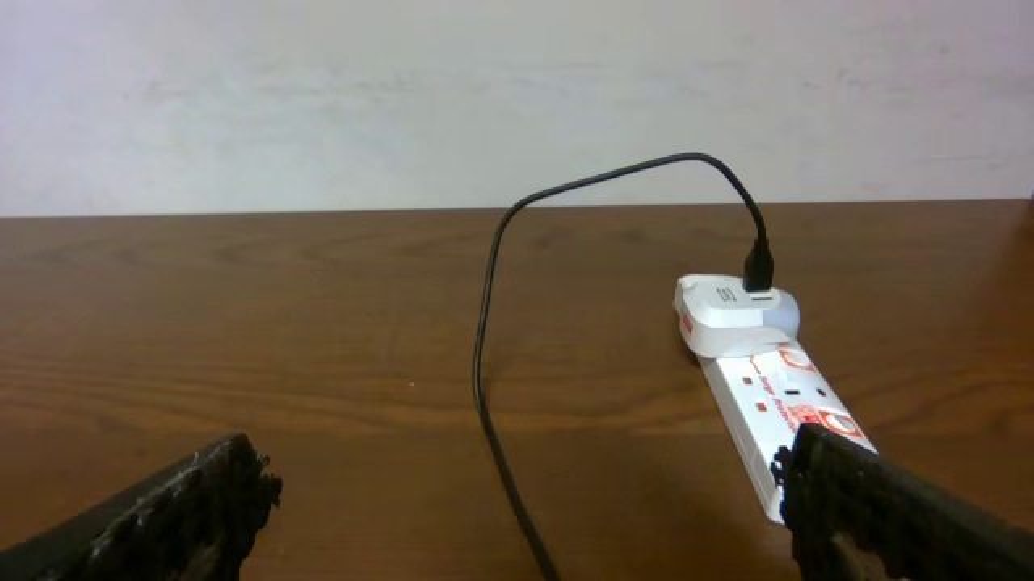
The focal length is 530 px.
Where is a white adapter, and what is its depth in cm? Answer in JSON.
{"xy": [737, 323], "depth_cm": 31.9}
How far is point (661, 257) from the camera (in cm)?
49.5
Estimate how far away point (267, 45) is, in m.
0.532
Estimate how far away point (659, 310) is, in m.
0.419
